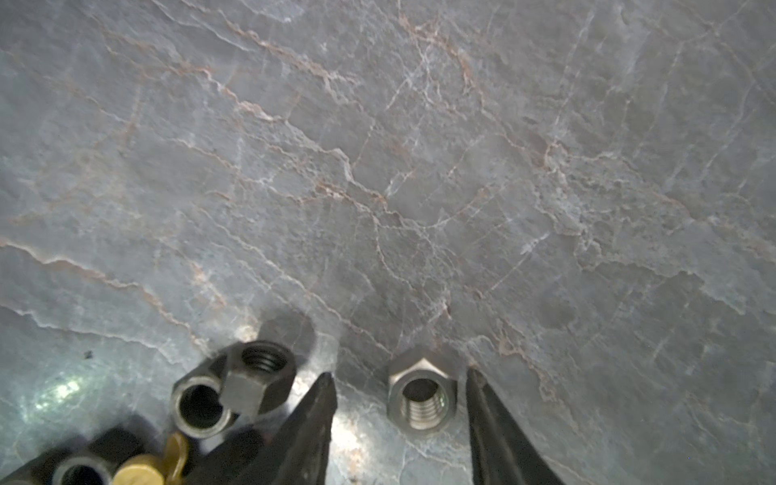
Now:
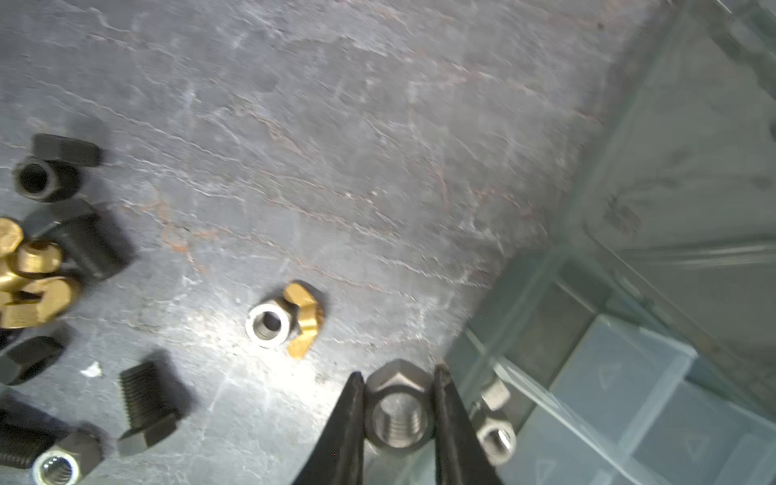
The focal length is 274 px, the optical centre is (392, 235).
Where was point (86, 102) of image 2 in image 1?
[291, 282]
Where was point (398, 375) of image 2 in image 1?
moved
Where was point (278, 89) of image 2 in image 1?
[570, 328]
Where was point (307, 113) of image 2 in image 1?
[602, 372]
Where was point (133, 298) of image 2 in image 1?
out of view
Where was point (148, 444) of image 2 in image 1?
out of view
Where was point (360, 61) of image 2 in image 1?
[703, 314]
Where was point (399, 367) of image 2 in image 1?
moved
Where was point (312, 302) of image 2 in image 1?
out of view
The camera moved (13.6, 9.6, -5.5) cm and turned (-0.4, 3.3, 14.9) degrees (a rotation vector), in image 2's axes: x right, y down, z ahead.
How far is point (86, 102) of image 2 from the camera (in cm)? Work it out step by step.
Match in image 1: (291, 282)
Lens distortion: small, but non-square pixels can throw off triangulation
Depth by eye ≈ 15.5 cm
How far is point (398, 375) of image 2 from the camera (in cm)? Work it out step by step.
Match in image 1: it moved, so can't triangulate
Depth by eye ≈ 9.3 cm
